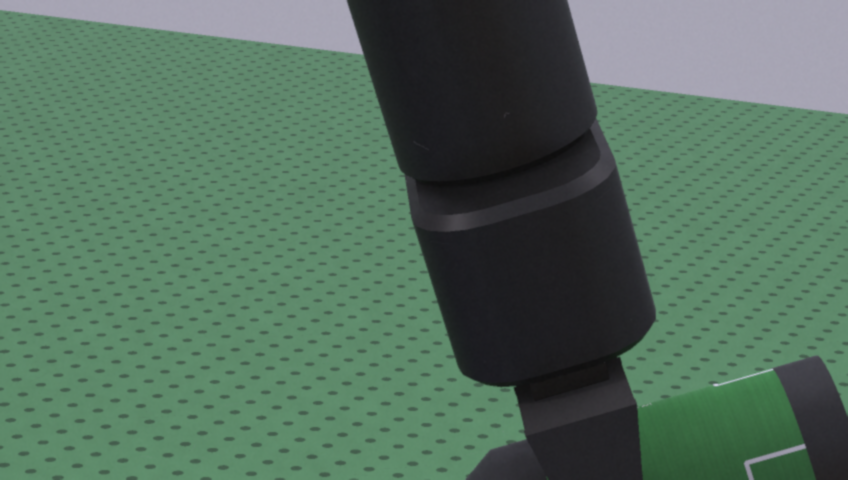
Compare the depth of the spot at (502,425) and the spot at (561,14); which is closer to the camera? -> Should be the spot at (561,14).
What's the spatial distance between the spot at (631,344) and the spot at (502,425)? -> Approximately 247.2 centimeters.
Along the viewing direction, how far away is the spot at (607,372)? -> I'd estimate 59.7 centimeters.
Distance of the spot at (632,368) from the lens? -> The camera is 328.3 centimeters from the spot at (632,368).
Find the distance between the spot at (632,368) and the spot at (395,99). -> I get 271.9 centimeters.
Guess how far the spot at (393,86) is from the lens. -> I'd say 59.3 centimeters.
I want to know how far the spot at (395,99) is from the camera. -> Depth: 59.5 centimeters.
Is the spot at (631,344) more distant from the camera than 40 centimeters? Reply YES or NO. -> YES.
